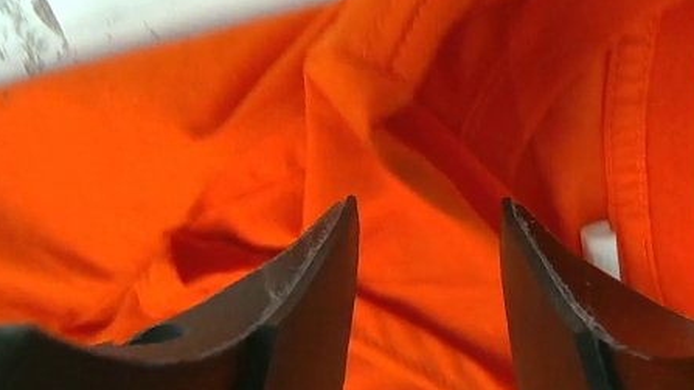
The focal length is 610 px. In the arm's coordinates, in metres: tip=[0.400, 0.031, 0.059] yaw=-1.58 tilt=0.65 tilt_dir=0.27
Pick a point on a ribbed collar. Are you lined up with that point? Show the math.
Ribbed collar: at (628, 125)
Where the gripper would land if it went straight down: (438, 199)
Error right in the image ≈ 0.050 m
Error up in the image ≈ 0.016 m
Image right, in the arm's axes = (cos(yaw), sin(yaw)) = (cos(-1.58), sin(-1.58)) = (-0.009, -1.000)
Image up, in the arm's axes = (-sin(yaw), cos(yaw)) = (1.000, -0.009)
Move = error right · image right + error up · image up = 0.050 · (-0.009, -1.000) + 0.016 · (1.000, -0.009) = (0.016, -0.050) m
Goal = tip + move = (0.400, 0.031) + (0.016, -0.050) = (0.416, -0.019) m
Length of the move = √(0.016² + (-0.050)²) = 0.052 m
Lined up (within 0.02 m)? 0.052 ≥ 0.02, so no
